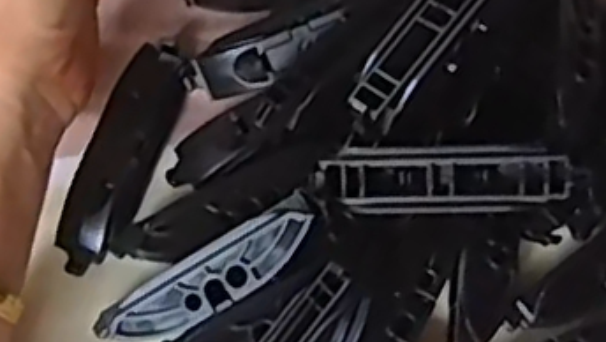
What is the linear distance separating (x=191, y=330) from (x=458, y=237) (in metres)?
0.086

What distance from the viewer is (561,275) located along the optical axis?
0.978 feet

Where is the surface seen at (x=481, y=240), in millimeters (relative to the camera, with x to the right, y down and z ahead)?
(56, 22, 304)

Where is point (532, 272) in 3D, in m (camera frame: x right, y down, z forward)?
(0.073, 0.032, 0.308)

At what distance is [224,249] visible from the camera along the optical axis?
0.294 meters

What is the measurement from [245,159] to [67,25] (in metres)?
0.067

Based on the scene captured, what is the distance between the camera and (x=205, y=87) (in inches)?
13.19

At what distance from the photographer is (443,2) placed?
29.7 centimetres

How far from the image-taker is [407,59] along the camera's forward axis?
296 millimetres

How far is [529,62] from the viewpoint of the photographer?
31.0 centimetres

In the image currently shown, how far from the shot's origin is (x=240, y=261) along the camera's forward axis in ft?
0.959

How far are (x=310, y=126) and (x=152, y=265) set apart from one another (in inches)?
2.59

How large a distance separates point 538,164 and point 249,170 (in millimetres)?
91

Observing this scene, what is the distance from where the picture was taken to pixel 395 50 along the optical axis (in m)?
0.298

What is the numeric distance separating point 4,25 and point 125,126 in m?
0.058

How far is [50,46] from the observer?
287 millimetres

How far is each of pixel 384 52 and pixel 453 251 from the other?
0.065 metres

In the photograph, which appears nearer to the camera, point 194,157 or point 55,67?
point 55,67

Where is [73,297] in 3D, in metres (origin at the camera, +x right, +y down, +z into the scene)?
(-0.073, 0.040, 0.319)
